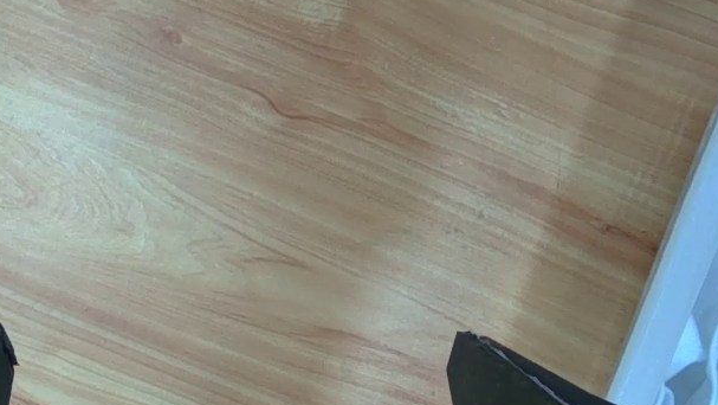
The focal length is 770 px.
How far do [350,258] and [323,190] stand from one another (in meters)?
0.034

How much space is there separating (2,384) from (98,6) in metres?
0.240

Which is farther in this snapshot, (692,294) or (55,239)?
(55,239)

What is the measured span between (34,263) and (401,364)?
0.182 m

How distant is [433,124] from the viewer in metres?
0.345

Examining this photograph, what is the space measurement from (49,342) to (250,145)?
0.459ft

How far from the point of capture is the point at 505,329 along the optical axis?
357mm

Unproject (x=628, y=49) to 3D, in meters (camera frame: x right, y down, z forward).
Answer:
(0.109, -0.062, 0.343)

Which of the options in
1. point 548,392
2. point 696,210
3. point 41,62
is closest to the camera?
point 548,392

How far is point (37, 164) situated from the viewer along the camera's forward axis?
13.52 inches

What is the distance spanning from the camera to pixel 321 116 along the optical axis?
34.4 centimetres

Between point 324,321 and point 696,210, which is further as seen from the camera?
point 324,321

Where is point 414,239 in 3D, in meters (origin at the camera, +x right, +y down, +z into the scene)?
(0.023, 0.017, 0.351)

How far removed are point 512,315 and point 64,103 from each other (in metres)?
0.226

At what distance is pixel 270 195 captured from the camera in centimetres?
34.7

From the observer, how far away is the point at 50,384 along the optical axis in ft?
1.172

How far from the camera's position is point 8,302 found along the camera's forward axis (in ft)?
1.154

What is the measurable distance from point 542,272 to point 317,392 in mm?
115

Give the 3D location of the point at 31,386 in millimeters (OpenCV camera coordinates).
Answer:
(-164, 92, 357)

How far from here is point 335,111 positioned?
343 mm

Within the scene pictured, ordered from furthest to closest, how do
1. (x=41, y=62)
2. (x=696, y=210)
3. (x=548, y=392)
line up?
(x=41, y=62), (x=696, y=210), (x=548, y=392)

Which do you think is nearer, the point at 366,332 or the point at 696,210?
the point at 696,210

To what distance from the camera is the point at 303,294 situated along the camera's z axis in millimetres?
354
